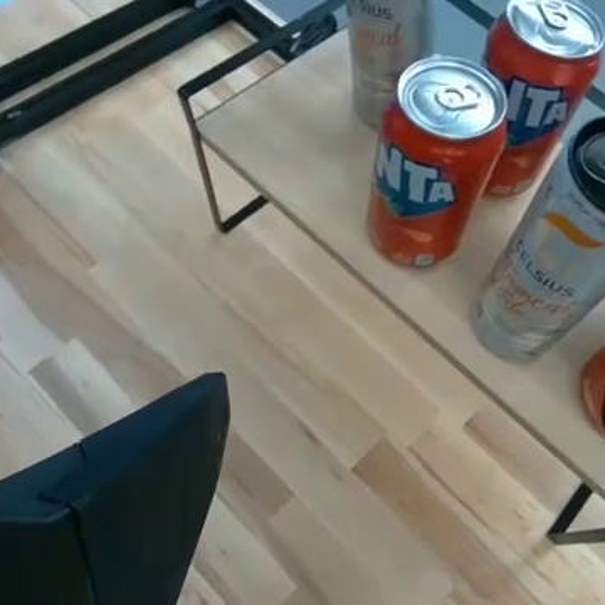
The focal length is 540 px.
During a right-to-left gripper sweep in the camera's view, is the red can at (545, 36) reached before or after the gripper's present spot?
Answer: before
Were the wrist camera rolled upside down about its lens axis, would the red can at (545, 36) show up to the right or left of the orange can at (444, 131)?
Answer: left
